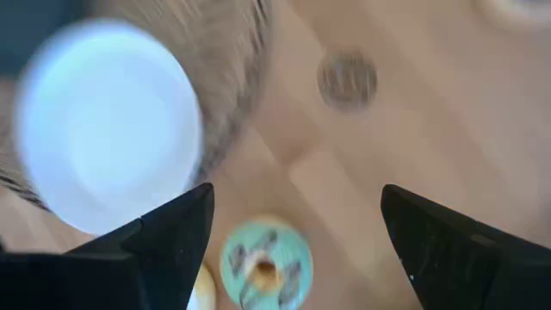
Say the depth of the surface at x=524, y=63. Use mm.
Around 208mm.

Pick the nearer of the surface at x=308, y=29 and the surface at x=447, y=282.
The surface at x=447, y=282 is nearer.

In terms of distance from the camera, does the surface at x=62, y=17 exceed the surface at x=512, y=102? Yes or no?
yes

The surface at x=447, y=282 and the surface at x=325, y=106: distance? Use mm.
roughly 184mm

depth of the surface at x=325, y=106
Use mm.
Roughly 240mm.

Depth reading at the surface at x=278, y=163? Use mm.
The surface at x=278, y=163 sits about 251mm away.

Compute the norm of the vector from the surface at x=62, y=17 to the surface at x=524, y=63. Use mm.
I get 409mm.

